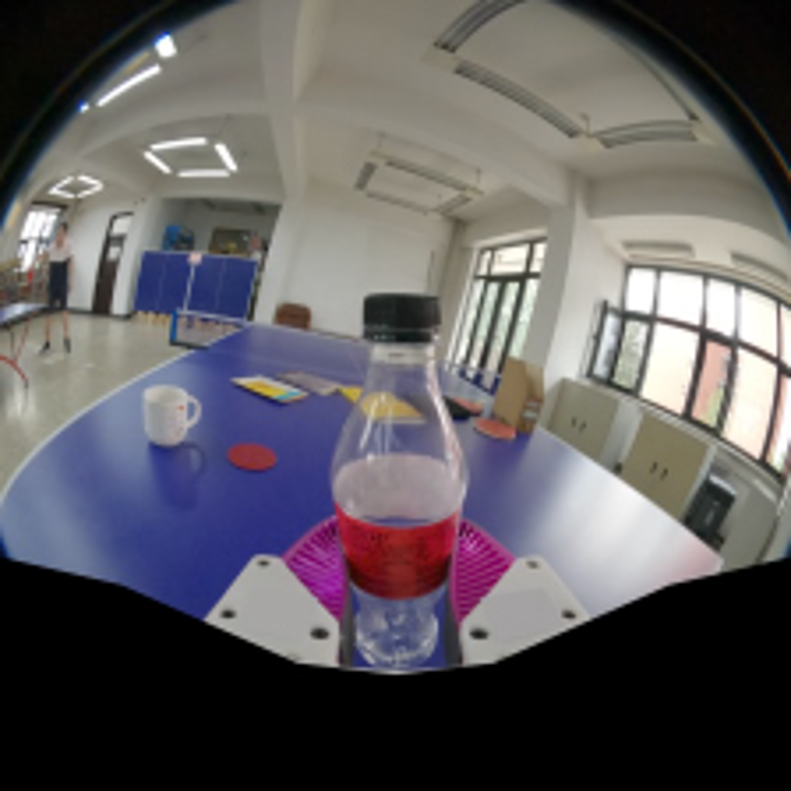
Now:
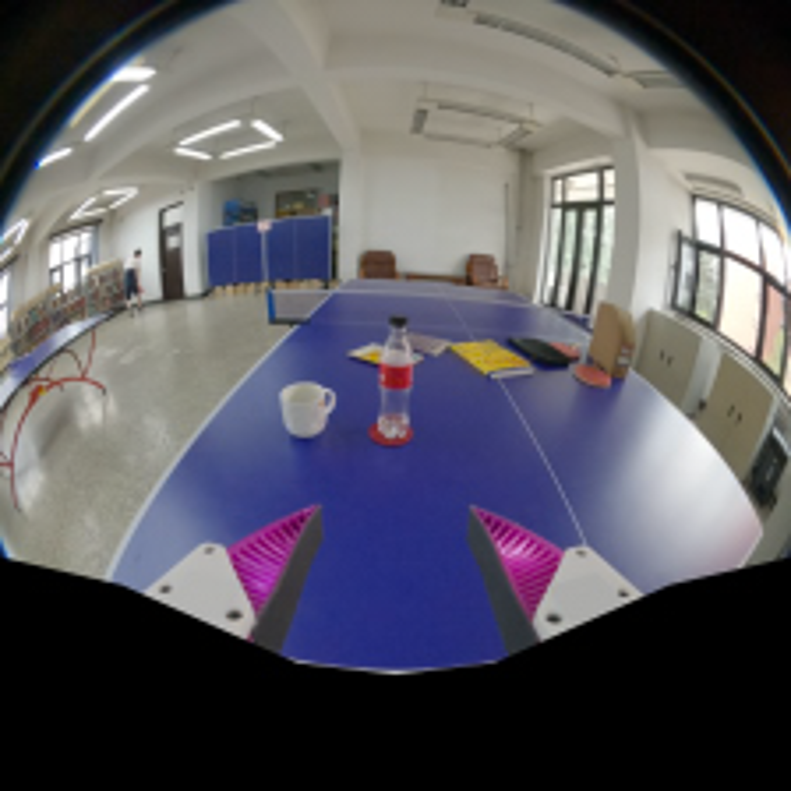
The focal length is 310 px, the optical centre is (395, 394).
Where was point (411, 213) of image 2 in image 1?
[335, 271]
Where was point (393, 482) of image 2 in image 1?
[242, 507]
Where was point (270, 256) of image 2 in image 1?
[194, 290]
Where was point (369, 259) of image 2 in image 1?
[285, 311]
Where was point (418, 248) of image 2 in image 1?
[335, 307]
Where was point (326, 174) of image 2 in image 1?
[265, 218]
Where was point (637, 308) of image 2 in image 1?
[549, 377]
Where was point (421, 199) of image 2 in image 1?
[348, 258]
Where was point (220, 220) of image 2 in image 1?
[159, 243]
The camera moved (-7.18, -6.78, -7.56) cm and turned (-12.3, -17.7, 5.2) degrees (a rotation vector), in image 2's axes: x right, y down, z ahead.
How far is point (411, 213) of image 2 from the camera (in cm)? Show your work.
Same point in image 1: (335, 271)
Lens distortion: too large to triangulate
Estimated depth ≈ 558.6 cm
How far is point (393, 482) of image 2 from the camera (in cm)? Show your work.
Same point in image 1: (242, 507)
Lens distortion: too large to triangulate
Estimated depth ≈ 51.6 cm
